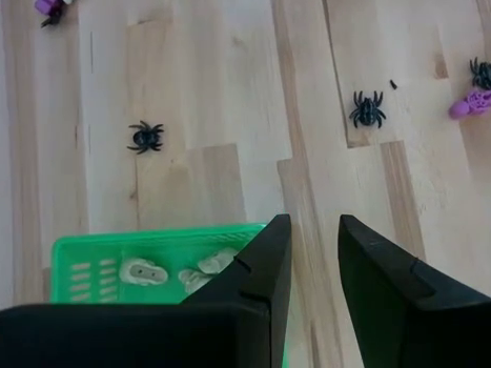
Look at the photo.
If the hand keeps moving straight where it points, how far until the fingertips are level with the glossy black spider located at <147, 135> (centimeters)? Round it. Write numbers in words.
Eighteen centimetres.
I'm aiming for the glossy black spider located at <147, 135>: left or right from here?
Left.
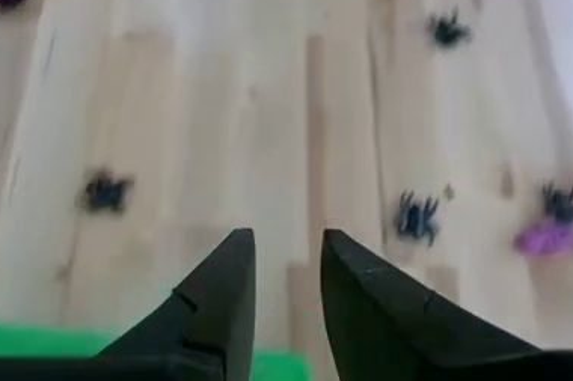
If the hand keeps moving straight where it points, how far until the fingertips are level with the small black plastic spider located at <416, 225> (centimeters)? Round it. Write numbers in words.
Sixteen centimetres.
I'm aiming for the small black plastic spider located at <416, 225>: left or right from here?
Right.
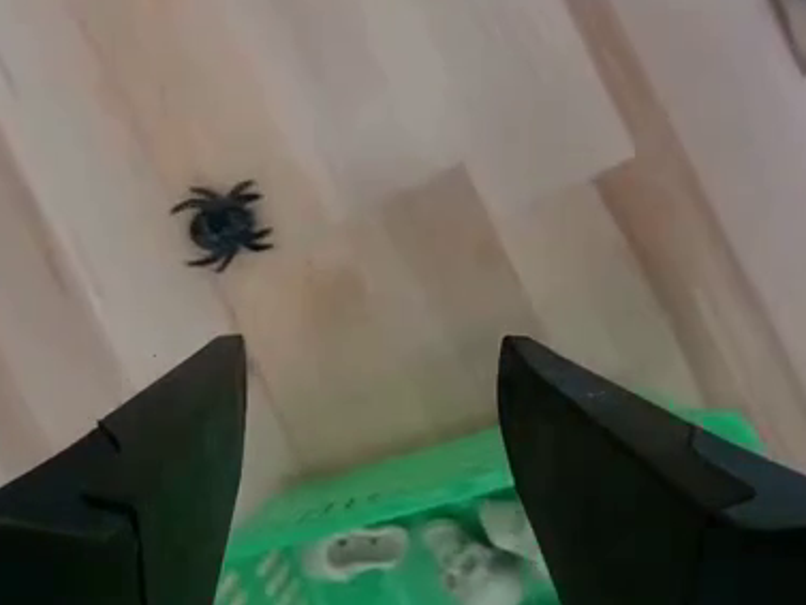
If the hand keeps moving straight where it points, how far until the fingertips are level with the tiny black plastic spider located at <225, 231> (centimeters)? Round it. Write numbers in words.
Twelve centimetres.
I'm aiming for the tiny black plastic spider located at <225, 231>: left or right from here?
Left.
